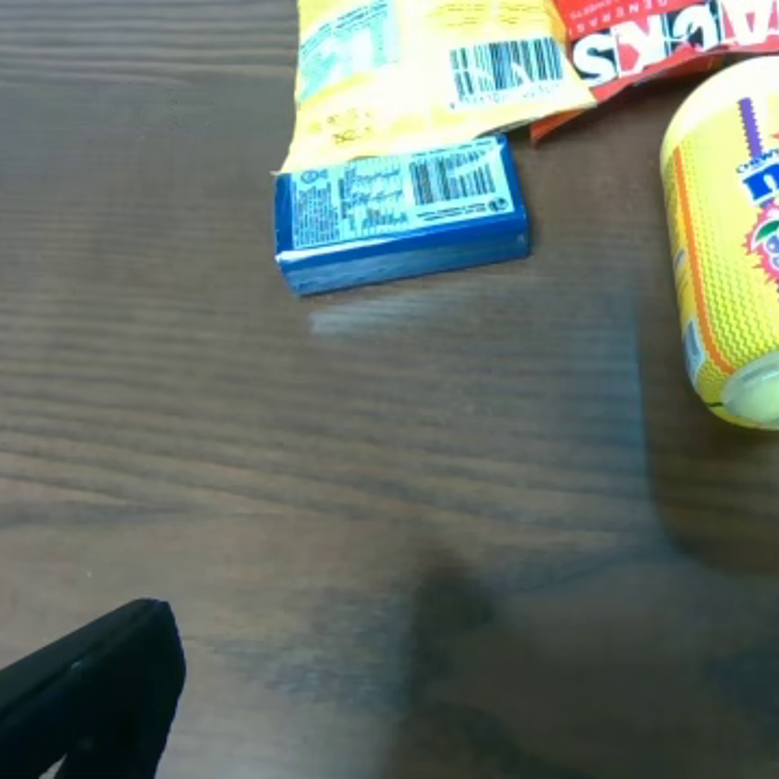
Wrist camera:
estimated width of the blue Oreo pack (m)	0.039
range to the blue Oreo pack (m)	0.214
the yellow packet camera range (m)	0.235
